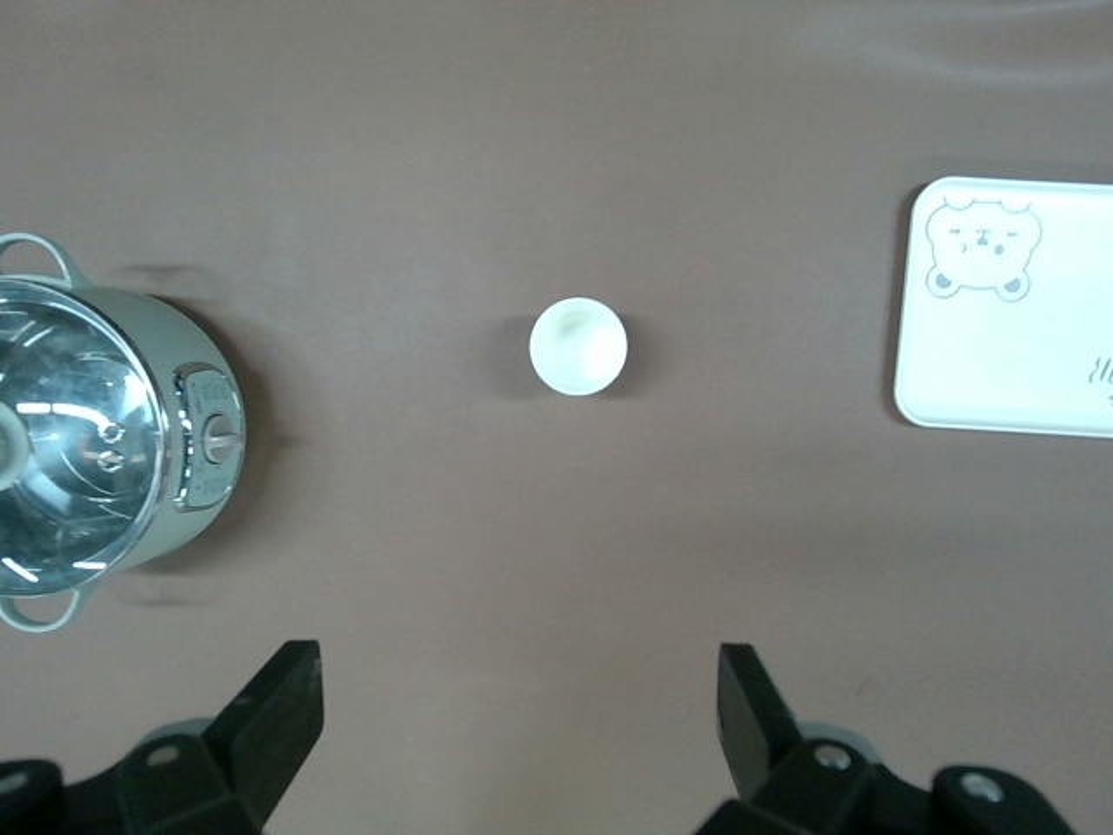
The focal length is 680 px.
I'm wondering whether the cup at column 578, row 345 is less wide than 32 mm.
no
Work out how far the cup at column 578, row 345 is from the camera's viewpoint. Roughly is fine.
approx. 22 in
